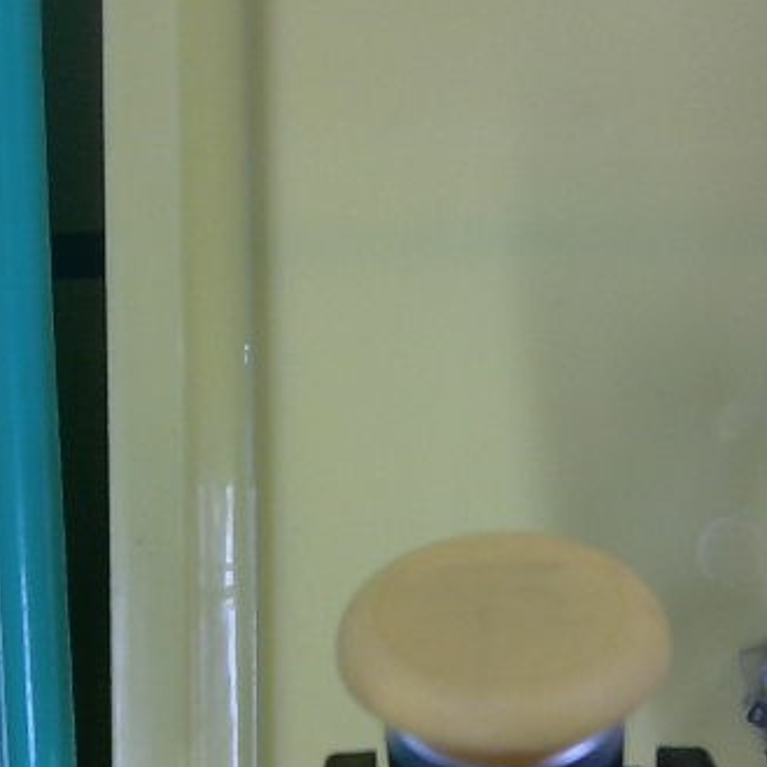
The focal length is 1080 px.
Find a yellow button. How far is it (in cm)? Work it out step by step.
Location: (502, 646)
Endpoints: (370, 710), (635, 577)
Span in the image = sqrt((635 - 370)^2 + (710 - 577)^2) = 297 px
Actual span ≈ 4.2 cm
Distance from the camera = focal length * actual span / span in the image = 1080 * 4.2 / 297 = 15.3 cm
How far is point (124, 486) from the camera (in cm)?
20.4
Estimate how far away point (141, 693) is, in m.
0.206
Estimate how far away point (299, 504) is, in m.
0.236
